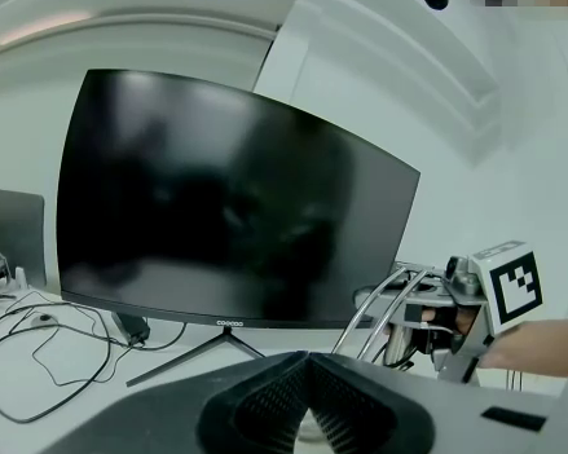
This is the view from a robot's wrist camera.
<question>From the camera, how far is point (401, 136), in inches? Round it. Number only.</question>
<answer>23</answer>
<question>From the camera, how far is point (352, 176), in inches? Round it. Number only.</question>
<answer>12</answer>
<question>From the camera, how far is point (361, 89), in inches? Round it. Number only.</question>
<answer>21</answer>
